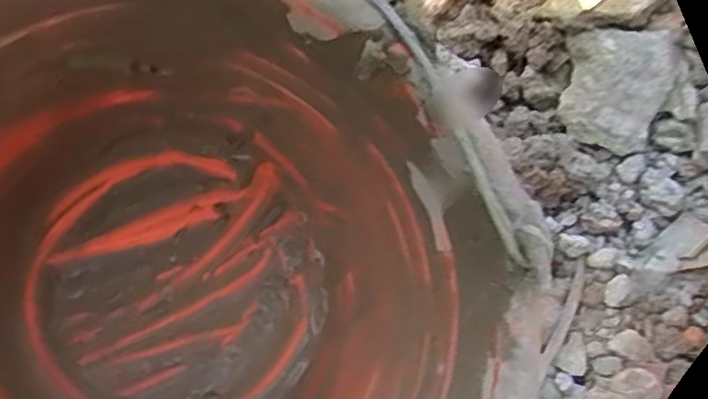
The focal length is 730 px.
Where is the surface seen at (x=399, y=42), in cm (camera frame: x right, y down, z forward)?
(1.4, -4.8, 22.4)

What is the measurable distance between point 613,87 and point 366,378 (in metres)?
0.34

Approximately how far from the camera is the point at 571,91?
56.8 centimetres

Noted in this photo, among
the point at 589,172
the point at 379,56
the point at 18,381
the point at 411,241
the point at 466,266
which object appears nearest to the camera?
the point at 379,56

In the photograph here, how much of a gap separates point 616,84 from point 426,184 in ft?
1.16

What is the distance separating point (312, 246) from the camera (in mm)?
368

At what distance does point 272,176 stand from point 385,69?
0.496 feet

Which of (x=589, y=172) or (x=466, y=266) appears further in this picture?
(x=589, y=172)

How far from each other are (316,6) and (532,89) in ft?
1.28

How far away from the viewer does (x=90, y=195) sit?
0.38m

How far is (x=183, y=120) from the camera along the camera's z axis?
33.7cm

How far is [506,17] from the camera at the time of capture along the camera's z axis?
22.87 inches

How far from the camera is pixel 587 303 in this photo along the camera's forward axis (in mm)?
554

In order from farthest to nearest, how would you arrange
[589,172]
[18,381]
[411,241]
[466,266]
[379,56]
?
1. [589,172]
2. [18,381]
3. [411,241]
4. [466,266]
5. [379,56]

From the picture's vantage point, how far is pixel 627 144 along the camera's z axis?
560 mm

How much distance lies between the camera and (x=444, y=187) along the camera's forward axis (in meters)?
0.25

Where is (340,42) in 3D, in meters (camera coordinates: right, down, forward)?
(-0.004, -0.050, 0.231)

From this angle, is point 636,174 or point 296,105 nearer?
point 296,105

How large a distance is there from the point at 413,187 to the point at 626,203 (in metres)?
0.35

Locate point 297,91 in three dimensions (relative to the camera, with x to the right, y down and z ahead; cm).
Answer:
(-2.1, -4.1, 27.6)

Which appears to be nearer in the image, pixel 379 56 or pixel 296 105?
pixel 379 56

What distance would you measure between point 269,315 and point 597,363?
0.903 feet

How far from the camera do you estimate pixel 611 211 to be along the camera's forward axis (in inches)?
22.13
